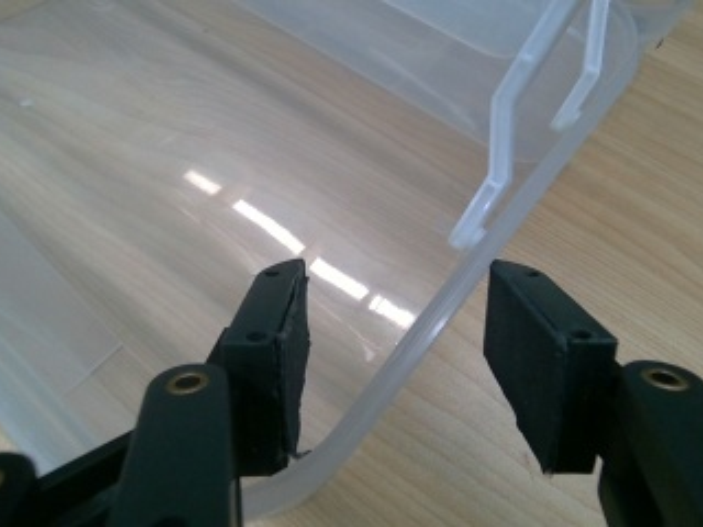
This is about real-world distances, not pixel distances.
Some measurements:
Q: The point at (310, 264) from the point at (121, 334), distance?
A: 0.081 m
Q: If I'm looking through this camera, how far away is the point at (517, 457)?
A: 0.175 m
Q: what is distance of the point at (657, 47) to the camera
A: 0.308 m
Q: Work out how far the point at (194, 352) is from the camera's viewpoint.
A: 0.188 m
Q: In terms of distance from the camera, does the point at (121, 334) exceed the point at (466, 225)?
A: No
